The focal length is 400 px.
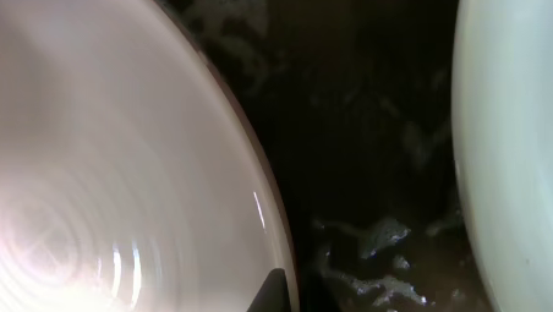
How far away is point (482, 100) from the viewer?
75 mm

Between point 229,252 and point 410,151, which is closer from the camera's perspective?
point 410,151

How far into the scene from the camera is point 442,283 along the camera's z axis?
8.7 cm

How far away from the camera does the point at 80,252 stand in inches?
4.67

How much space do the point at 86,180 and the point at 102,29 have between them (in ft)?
0.134

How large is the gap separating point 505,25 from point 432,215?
1.59 inches

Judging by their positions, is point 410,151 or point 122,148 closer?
point 410,151

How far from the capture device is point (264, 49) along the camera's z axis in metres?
0.088

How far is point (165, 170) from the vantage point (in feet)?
0.334

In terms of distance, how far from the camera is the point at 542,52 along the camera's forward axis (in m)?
0.069

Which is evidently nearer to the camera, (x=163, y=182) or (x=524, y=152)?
(x=524, y=152)

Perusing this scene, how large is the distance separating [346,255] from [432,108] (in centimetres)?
3.9

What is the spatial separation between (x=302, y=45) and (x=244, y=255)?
53 millimetres

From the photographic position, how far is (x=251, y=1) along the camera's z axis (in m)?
0.086

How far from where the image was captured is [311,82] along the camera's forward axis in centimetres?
8.6

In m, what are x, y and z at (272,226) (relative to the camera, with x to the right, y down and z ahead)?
(-0.001, 0.017, 0.097)

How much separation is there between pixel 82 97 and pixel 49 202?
3.5cm

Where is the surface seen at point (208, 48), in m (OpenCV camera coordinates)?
(-0.016, -0.025, 0.093)

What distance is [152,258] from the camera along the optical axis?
0.364ft

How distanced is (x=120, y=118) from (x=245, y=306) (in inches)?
2.29

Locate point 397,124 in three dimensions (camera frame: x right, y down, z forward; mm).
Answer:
(25, -7, 82)
